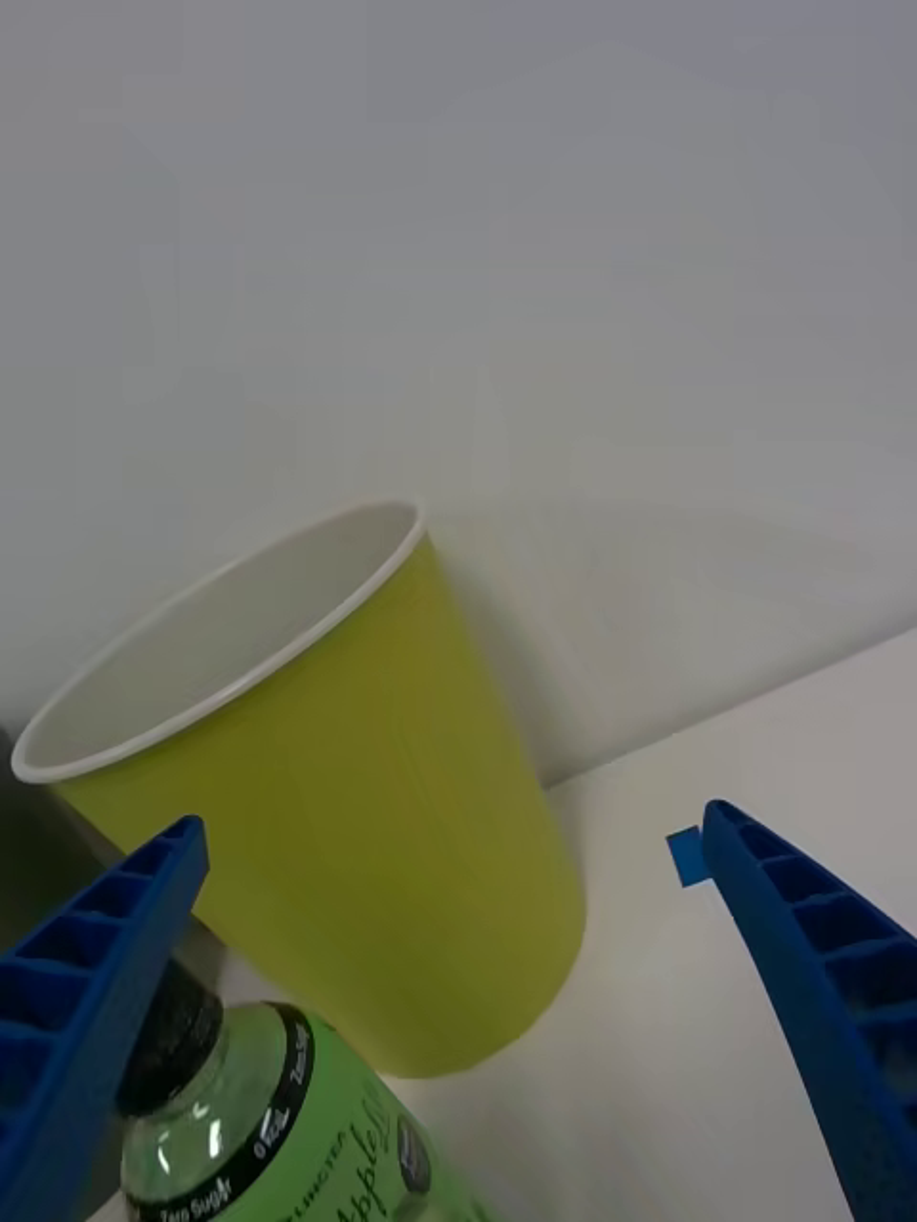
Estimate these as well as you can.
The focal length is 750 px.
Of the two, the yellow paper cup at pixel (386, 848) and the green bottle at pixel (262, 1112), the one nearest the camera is the green bottle.
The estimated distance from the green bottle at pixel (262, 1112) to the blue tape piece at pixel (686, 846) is 0.29 meters.
